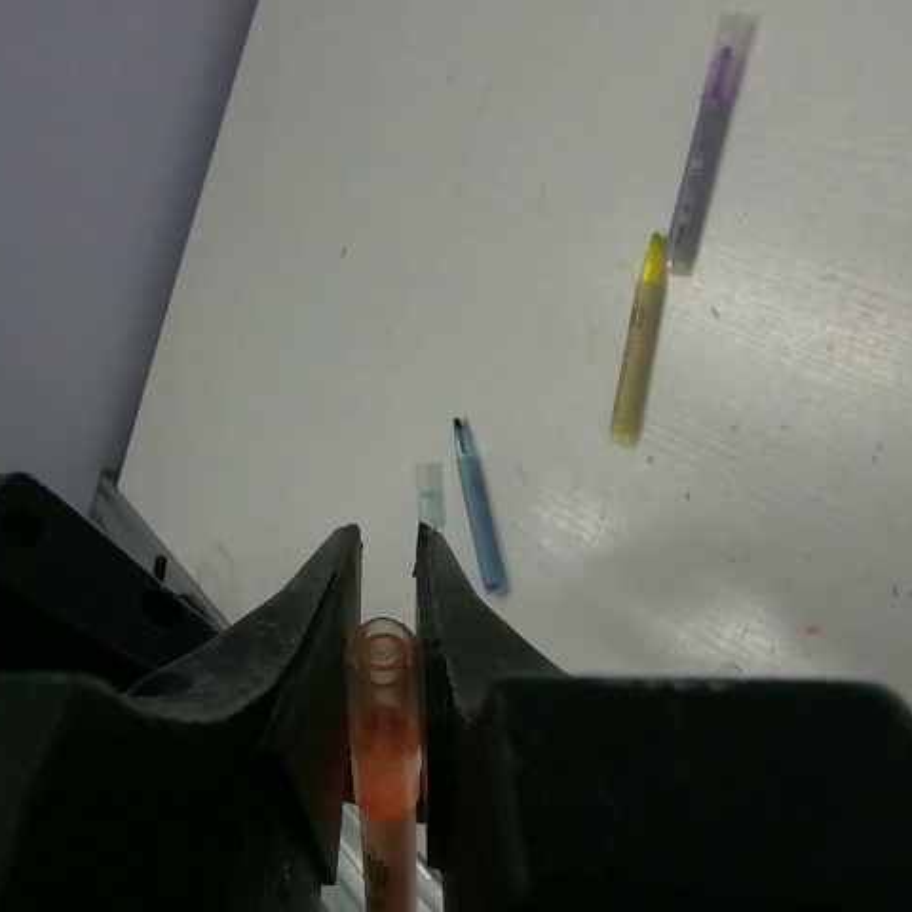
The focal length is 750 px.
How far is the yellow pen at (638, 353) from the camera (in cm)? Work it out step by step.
Physical size ~ 10.5 cm
Edge pixels: (622, 444), (660, 235)
Size in pixels = sqrt((660 - 622)**2 + (444 - 235)**2) = 212 px
Distance = focal length * physical size / size in pixels = 750 * 10.5 / 212 = 37.1 cm
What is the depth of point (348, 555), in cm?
12.9
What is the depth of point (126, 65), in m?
0.622
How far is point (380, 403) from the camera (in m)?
0.502
